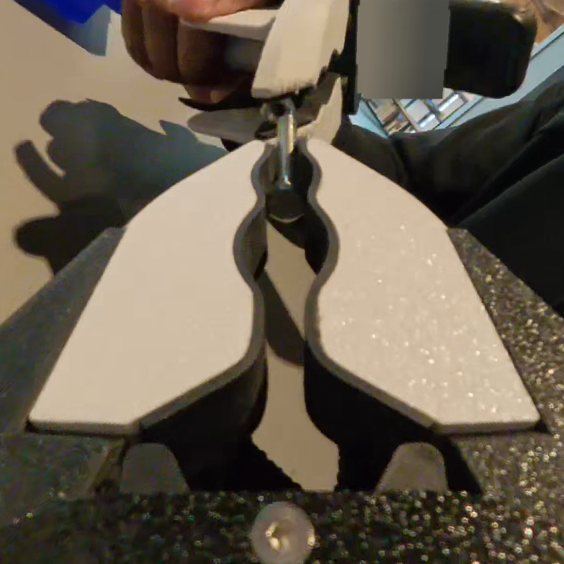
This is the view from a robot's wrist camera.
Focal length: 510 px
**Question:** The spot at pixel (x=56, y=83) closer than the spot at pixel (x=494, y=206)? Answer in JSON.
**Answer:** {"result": true}

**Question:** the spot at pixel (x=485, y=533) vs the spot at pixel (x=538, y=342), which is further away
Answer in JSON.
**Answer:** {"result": "spot at pixel (x=538, y=342)"}

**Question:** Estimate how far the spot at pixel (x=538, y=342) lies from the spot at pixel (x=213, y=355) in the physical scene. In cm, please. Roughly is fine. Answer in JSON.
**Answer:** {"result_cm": 5}

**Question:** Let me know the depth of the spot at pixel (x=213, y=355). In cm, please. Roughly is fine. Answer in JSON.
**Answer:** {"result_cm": 8}

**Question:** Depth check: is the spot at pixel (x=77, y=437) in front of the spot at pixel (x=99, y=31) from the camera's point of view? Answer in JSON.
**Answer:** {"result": true}

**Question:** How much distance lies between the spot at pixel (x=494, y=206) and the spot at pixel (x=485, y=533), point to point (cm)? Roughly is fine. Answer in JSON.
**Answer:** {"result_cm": 39}

